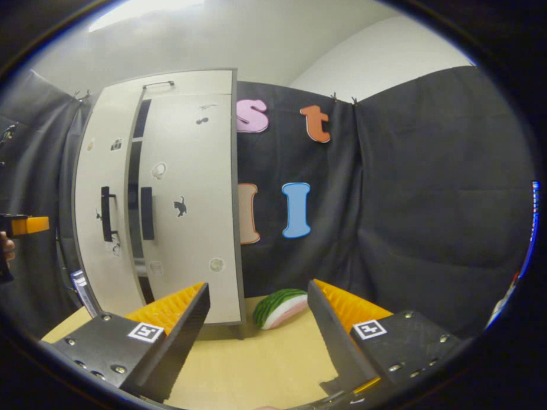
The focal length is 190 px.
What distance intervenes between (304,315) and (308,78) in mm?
2314

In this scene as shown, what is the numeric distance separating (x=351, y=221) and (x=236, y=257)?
32.07 inches

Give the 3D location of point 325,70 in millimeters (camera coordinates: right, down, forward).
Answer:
(531, -1450, 1314)

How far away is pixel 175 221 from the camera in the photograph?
44.2cm

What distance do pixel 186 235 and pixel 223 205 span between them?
0.443 feet

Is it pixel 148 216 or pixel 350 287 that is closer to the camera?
pixel 148 216

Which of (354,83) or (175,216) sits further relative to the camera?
(354,83)

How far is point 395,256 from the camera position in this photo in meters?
0.836

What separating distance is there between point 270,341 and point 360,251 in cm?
79.8

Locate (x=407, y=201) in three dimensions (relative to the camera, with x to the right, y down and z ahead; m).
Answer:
(0.690, -0.025, 0.790)

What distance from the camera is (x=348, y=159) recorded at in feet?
3.419

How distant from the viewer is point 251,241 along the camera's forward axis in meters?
0.904

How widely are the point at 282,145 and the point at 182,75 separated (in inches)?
24.43

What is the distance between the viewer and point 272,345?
0.569 meters

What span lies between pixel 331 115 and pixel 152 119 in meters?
1.011

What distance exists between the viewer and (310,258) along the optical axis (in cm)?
102.1

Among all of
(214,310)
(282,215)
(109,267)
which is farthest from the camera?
(282,215)

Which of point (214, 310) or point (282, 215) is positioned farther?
point (282, 215)

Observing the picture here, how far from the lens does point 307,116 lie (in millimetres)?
971

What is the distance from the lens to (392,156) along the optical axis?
858 mm

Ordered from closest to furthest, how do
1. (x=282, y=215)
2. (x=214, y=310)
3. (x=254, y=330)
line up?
(x=214, y=310)
(x=254, y=330)
(x=282, y=215)

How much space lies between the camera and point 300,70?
1.665 m

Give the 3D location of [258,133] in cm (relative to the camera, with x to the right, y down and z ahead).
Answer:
(-7.0, -40.9, 88.3)
